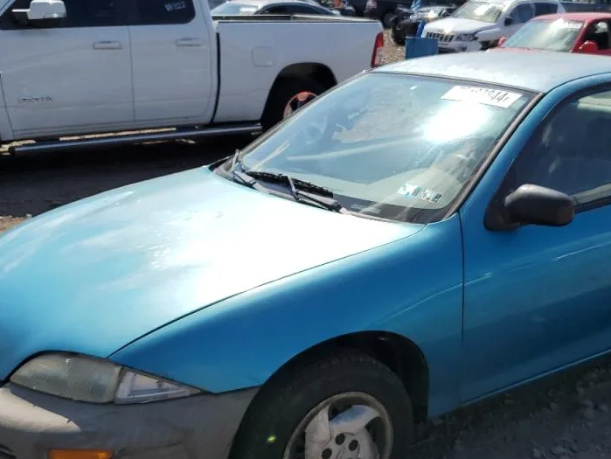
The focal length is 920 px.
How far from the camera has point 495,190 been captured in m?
3.56

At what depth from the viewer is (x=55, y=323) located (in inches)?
123

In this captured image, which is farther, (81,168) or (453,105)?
(81,168)

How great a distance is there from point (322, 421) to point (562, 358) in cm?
127

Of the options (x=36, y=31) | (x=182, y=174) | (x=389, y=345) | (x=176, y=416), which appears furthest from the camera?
(x=36, y=31)

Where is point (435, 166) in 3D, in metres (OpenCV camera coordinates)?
(0.53, -0.26, 3.72)

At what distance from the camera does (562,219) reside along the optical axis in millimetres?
3392

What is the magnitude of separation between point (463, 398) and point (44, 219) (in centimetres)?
200

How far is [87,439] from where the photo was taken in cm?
284

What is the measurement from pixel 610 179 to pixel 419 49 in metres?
9.32

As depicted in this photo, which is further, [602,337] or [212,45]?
[212,45]

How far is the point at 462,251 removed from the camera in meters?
3.42

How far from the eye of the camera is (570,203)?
342 cm

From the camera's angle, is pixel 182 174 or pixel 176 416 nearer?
pixel 176 416

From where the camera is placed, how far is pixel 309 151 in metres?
4.20

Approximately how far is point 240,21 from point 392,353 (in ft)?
22.6

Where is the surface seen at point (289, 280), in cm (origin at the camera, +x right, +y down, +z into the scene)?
(-5, 17, 314)

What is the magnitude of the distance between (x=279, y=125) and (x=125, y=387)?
2135 mm

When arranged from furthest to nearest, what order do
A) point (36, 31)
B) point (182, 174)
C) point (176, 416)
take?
1. point (36, 31)
2. point (182, 174)
3. point (176, 416)

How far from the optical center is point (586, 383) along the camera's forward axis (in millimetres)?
4507

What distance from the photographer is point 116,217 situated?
395cm

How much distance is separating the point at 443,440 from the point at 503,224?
1099 mm

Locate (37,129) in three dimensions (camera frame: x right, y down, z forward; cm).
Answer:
(-244, -90, 867)
